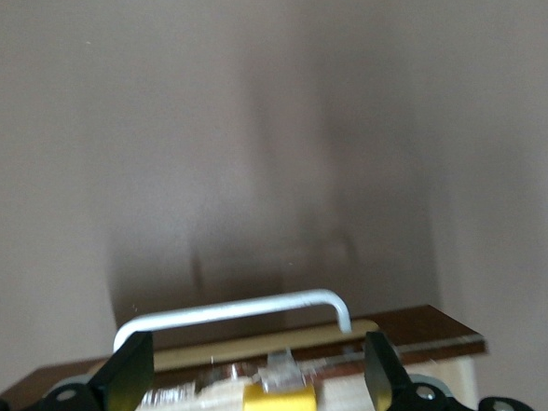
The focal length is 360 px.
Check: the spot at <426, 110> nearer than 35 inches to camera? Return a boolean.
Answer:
True
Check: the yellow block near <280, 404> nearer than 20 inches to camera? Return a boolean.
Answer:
True
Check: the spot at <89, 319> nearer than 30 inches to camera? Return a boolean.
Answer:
True
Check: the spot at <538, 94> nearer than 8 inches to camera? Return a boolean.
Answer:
False
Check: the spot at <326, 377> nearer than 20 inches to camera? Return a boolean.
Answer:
True
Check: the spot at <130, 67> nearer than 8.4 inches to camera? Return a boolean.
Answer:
False
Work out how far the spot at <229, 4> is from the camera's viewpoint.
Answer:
14.7 inches.
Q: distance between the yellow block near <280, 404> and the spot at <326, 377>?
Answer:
Around 2.4 inches, point to point.
